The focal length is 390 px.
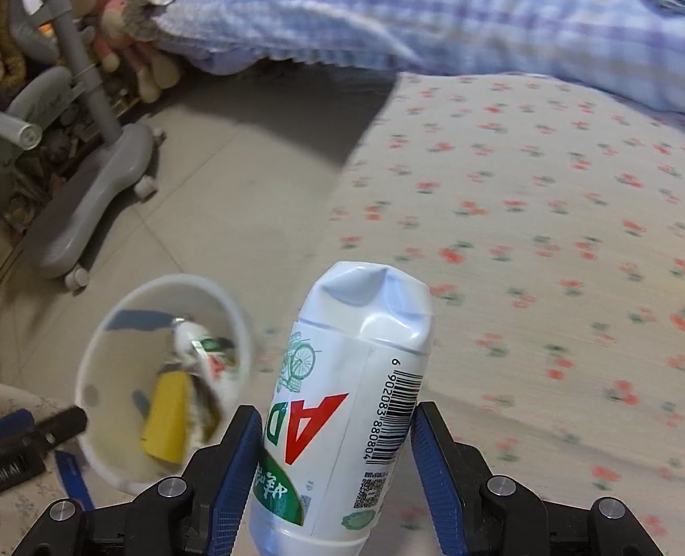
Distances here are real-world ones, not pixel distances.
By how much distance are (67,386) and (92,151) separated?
847mm

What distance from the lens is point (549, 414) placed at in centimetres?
16.3

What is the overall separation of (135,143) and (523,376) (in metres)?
1.20

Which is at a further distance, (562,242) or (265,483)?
(562,242)

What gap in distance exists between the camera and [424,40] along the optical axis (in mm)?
428

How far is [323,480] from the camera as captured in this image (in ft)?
0.26

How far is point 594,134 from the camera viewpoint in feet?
0.82

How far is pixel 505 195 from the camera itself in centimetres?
24.3

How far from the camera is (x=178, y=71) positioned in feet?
4.11

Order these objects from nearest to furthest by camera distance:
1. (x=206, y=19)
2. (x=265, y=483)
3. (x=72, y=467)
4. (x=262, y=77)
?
(x=265, y=483), (x=72, y=467), (x=206, y=19), (x=262, y=77)

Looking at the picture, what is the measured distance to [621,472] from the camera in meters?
0.13

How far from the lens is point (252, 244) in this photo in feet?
2.50

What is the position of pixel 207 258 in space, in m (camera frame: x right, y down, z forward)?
(-0.284, -0.044, 0.784)

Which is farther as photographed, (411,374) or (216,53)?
(216,53)

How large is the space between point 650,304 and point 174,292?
0.36m

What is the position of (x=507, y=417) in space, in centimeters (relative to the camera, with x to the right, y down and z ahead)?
(8.2, 6.8, 17.0)

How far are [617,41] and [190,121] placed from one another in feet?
4.04

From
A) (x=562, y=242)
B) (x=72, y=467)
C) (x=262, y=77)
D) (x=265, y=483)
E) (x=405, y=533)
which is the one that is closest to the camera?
(x=265, y=483)

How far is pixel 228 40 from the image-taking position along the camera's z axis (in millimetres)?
790

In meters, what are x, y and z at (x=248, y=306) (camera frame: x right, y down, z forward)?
(-0.172, 0.051, 0.690)

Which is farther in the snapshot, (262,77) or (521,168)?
(262,77)

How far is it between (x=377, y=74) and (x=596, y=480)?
3.002 feet

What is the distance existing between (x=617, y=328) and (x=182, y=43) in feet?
4.20
